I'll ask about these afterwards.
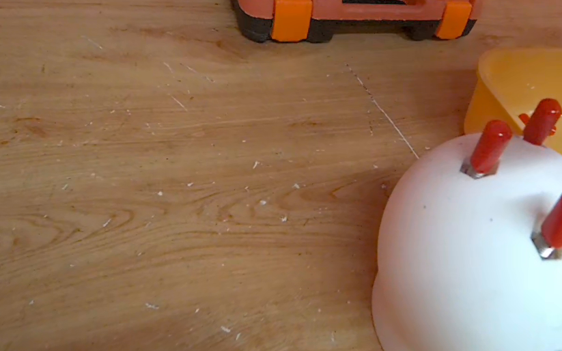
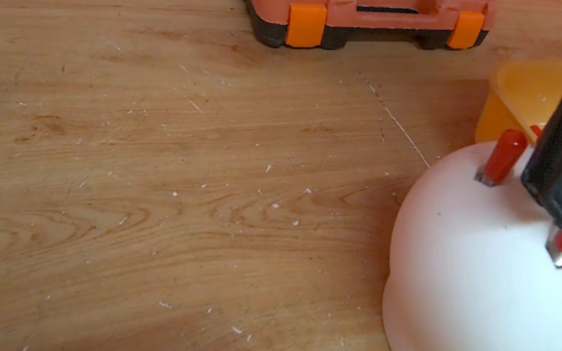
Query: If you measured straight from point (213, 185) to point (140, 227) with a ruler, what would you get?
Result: Approximately 5 cm
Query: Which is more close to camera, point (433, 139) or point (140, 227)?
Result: Point (140, 227)
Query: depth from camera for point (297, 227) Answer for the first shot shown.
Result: Approximately 30 cm
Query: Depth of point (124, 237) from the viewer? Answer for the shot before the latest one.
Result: Approximately 28 cm
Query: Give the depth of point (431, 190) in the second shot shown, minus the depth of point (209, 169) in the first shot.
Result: -11 cm
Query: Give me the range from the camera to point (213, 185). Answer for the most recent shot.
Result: Approximately 32 cm
